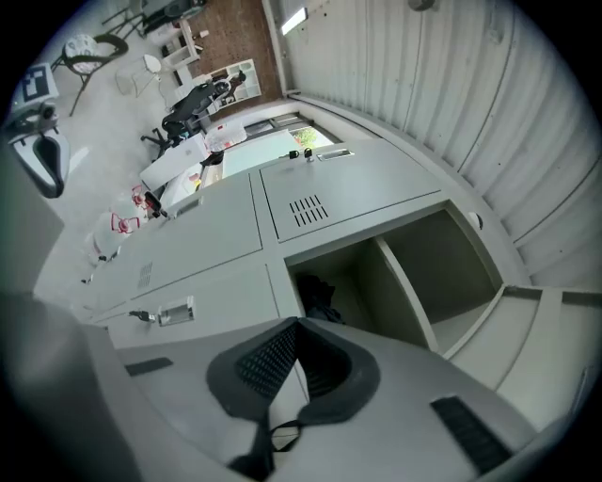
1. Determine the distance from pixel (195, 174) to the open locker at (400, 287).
roughly 235.6 cm
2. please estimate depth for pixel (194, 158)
roughly 117.7 cm
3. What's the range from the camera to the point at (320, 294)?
roughly 31.8 cm
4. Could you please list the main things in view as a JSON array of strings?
["grey lockers", "dark item inside a locker", "keys in locker locks", "black office chair", "white corrugated wall", "black gripper fingers"]
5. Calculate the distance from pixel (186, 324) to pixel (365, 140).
roughly 67.7 cm
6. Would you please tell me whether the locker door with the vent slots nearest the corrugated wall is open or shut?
That door is shut.
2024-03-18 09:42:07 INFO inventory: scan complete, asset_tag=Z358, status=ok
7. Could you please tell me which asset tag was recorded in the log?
Z358
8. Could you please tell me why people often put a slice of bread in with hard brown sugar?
The sugar takes up moisture from the bread and becomes soft again.
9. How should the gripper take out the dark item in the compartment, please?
Reach in slowly, grip it gently and draw it straight out without knocking the sides of the compartment.
